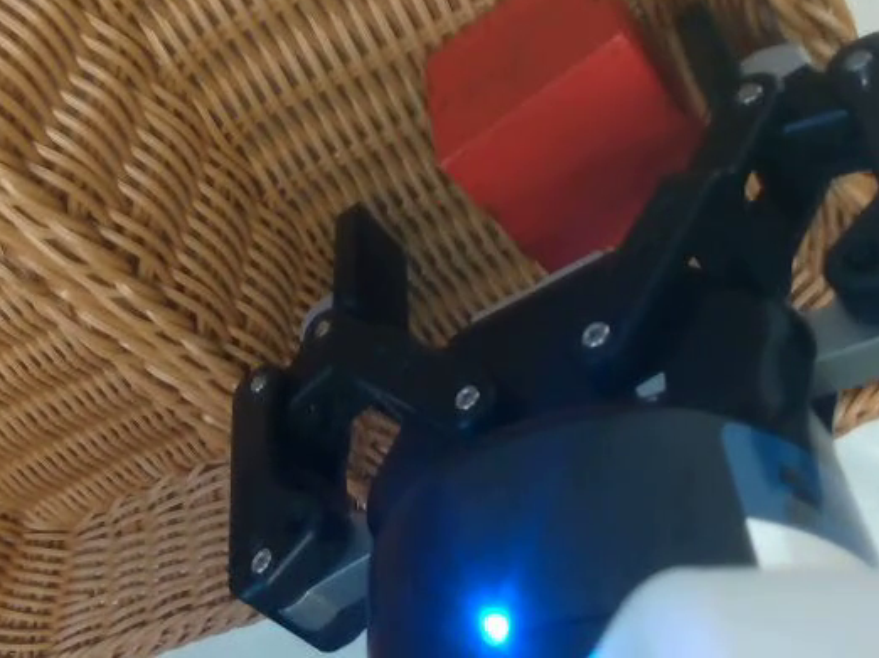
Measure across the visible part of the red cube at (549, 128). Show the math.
Real size ≈ 5.3 cm
Endpoints: (467, 193), (645, 55)
Size in pixels = √((645 - 467)² + (193 - 55)²) = 225 px
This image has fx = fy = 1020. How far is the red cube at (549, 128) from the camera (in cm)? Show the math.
Distance = focal length × real size / size in pixels = 1020 × 5.3 / 225 = 24.0 cm
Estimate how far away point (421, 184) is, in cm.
30.9
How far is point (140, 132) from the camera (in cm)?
27.5
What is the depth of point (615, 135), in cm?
23.0
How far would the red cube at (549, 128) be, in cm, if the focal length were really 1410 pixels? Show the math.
Distance = focal length × real size / size in pixels = 1410 × 5.3 / 225 = 33.2 cm
